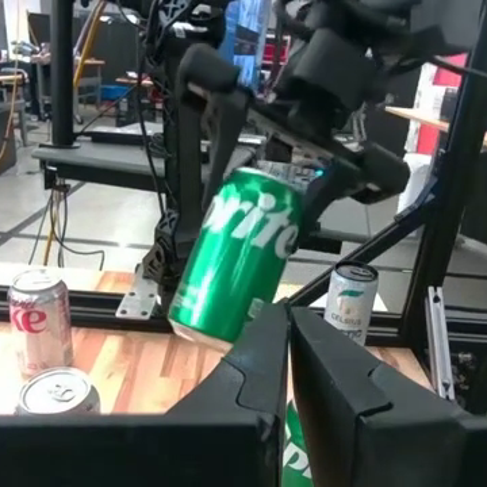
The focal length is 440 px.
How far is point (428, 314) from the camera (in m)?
0.624
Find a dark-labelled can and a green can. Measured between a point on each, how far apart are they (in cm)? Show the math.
Dark-labelled can: at (351, 295), depth ≈ 52.3 cm
Green can: at (246, 242), depth ≈ 28.4 cm
Offset across the image ≈ 13.7 cm
Depth offset = 52.3 − 28.4 = 23.9 cm
Total distance = √(offset across the image² + depth offset²) = √(13.7² + 23.9²) = 27.5 cm
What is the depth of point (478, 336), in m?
0.685
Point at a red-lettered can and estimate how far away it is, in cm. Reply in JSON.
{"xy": [38, 290], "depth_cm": 49.6}
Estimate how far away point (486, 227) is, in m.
3.159
